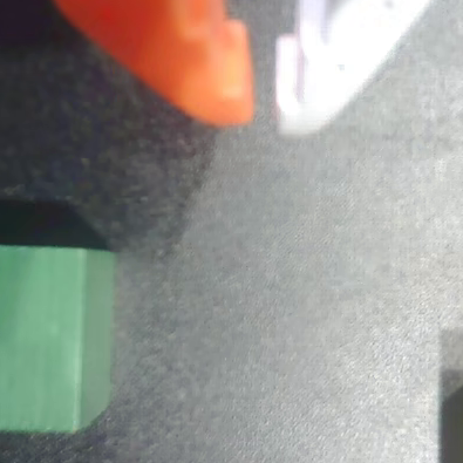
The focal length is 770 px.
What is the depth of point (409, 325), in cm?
12.6
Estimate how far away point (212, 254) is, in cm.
12.6
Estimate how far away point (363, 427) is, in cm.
12.5
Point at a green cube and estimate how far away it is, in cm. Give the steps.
Position in the image: (8, 327)
Endpoints: (3, 429), (10, 247)
Size in the image = sqrt((10 - 3)**2 + (429 - 247)**2) = 182 px
True size ~ 2.5 cm
Distance = focal length * true size / size in the image = 770 * 2.5 / 182 = 10.6 cm
